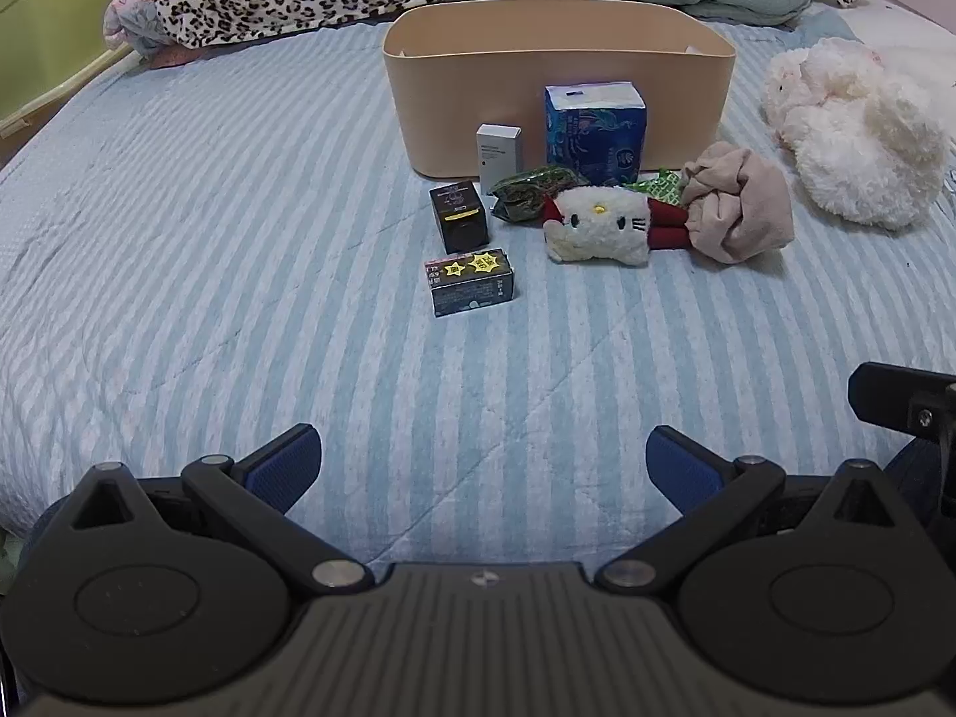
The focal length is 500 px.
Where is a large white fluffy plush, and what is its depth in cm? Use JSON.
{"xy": [856, 130], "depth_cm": 32.4}
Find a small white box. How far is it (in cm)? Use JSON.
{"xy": [498, 146], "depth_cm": 35.8}
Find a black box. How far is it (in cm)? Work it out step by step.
Location: (459, 213)
Edges: (438, 224), (484, 211)
Size in the image = sqrt((484 - 438)^2 + (224 - 211)^2) = 48 px
Actual size ≈ 3.2 cm
Distance from the camera = focal length * actual size / size in the image = 500 * 3.2 / 48 = 33.3 cm
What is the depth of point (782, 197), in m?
0.28
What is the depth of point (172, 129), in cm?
54.7
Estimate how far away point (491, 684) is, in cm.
4.2
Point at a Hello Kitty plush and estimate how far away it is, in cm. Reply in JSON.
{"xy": [600, 224], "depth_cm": 30.6}
